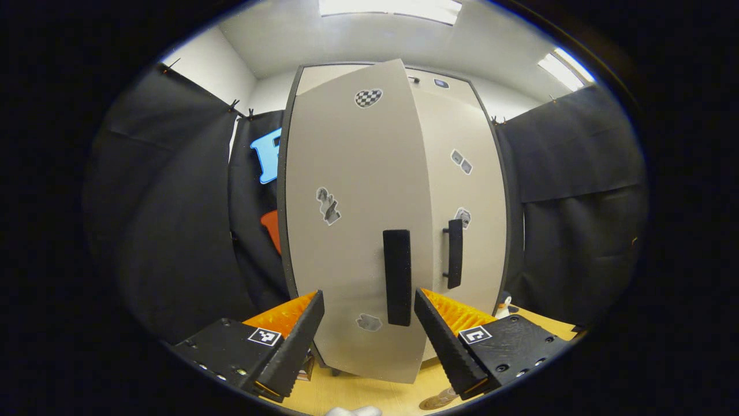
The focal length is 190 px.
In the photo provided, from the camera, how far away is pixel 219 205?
0.636 meters

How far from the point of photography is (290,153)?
310mm

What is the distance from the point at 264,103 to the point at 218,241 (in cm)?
120.2

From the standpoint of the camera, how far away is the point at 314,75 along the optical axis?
30.4 cm

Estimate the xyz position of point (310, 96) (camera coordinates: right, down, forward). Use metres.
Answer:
(-0.127, -0.263, 0.294)

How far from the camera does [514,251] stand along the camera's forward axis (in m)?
0.838

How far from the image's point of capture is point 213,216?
1.961ft

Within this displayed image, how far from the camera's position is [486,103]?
1056 millimetres

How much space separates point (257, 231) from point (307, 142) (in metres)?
0.744

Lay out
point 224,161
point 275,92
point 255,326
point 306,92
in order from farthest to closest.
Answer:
point 275,92, point 224,161, point 306,92, point 255,326

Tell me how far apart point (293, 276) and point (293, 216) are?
13.0 centimetres

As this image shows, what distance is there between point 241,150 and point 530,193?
163.4cm

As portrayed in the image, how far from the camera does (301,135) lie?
0.983 feet

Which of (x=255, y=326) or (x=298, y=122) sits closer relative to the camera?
(x=255, y=326)

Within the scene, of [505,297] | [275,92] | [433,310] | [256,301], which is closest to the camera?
[433,310]

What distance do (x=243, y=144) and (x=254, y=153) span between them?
101 millimetres

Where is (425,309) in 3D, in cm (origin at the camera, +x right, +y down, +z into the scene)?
(4.1, 8.8, 12.4)

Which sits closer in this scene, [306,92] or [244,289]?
[306,92]

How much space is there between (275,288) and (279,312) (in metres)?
0.976

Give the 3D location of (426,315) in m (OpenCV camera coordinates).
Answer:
(0.041, 0.091, 0.119)

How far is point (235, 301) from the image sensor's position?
2.036ft

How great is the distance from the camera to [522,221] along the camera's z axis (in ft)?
2.844
